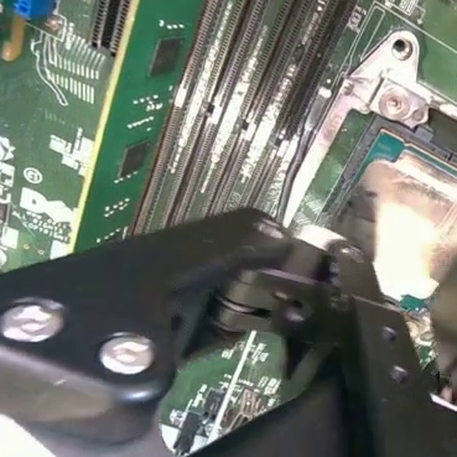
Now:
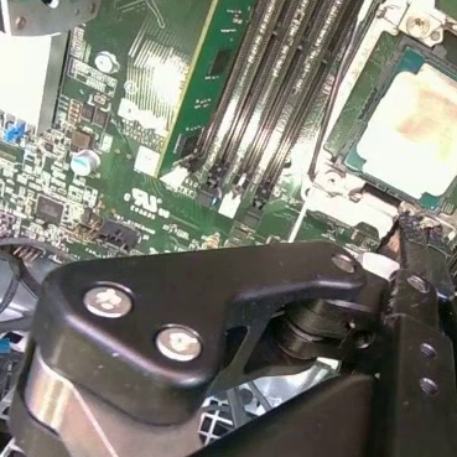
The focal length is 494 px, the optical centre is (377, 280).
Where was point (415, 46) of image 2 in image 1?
[392, 128]
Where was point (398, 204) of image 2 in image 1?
hidden
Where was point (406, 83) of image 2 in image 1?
[382, 174]
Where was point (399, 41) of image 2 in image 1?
[371, 122]
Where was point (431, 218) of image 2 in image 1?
[416, 321]
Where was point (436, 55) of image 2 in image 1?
[419, 138]
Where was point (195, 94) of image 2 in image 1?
[101, 202]
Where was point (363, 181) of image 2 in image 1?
hidden
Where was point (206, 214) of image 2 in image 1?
hidden
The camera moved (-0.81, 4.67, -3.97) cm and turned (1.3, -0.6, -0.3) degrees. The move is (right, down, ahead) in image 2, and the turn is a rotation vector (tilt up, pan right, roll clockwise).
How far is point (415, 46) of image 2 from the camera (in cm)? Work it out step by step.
In image 1: (392, 128)
Lens distortion: small
With the camera's turn undone = (392, 128) rotated by (-1.3, 0.6, 0.3) degrees = (398, 140)
Parallax in y = 140 − 46 = 94 px
Pixels from centre = 140 − 280 = -140 px
Depth = (focal length × move down − pixels from centre × move ahead) / parallax = (494 × 4.67 − (-140) × (-3.97)) / 94 = (2306.98 − 555.8) / 94 = 1751.18 / 94 = 18.6 cm
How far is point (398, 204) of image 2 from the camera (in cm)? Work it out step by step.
In image 1: hidden, so can't triangulate
Depth by eye ≈ 21.9 cm
